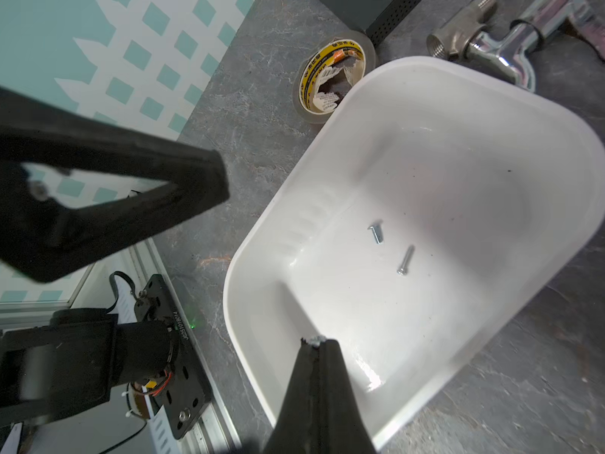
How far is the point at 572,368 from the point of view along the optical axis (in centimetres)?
14.5

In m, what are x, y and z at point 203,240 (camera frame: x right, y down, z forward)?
(-0.139, 0.017, 0.371)

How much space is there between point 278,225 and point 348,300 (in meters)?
0.09

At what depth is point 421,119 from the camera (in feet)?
0.71

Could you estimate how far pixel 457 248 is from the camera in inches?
7.34

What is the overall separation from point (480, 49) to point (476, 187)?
10.5 cm

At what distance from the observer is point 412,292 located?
19.9 centimetres

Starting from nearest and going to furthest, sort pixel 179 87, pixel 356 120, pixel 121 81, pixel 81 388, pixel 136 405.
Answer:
pixel 356 120 → pixel 81 388 → pixel 136 405 → pixel 121 81 → pixel 179 87

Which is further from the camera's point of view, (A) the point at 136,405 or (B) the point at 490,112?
(A) the point at 136,405

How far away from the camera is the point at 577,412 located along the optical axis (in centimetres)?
14.1

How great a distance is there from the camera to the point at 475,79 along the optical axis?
0.15m

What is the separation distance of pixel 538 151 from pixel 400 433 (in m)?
0.21

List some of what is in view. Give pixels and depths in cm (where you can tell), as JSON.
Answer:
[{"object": "held screw", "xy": [316, 339]}, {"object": "stubby screw", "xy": [376, 233], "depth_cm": 22.3}, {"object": "slimmer screw", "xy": [405, 260], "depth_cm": 20.6}]

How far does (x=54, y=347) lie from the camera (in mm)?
234

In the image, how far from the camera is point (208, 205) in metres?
0.10

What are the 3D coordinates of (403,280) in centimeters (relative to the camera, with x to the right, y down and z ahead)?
(8.4, 4.1, 20.5)

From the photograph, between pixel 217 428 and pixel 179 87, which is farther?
pixel 179 87

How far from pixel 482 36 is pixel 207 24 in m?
0.43
